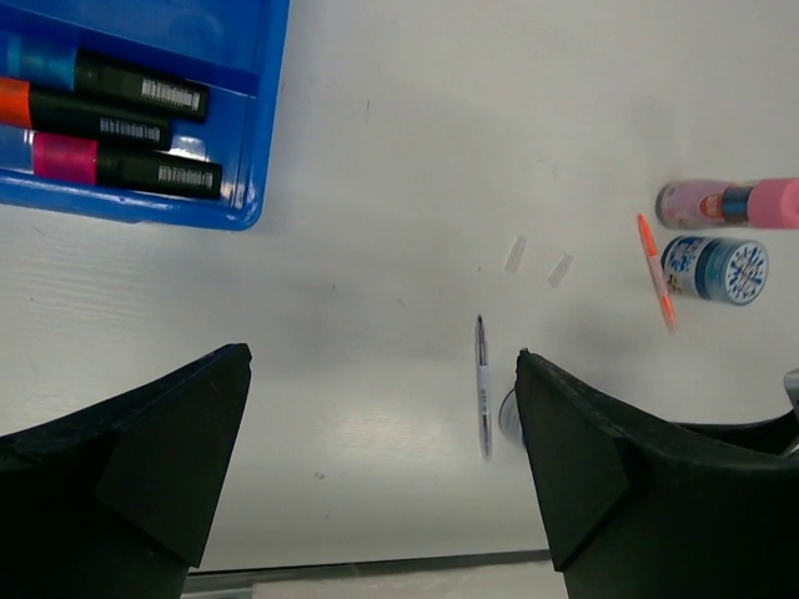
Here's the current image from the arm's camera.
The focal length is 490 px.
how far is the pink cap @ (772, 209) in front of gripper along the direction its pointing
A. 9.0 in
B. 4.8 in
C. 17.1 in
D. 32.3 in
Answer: A
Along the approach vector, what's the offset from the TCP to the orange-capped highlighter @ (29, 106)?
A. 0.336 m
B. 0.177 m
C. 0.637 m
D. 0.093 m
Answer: B
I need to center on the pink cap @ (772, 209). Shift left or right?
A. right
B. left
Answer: A
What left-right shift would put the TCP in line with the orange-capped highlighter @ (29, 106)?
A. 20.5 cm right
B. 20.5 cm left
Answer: B
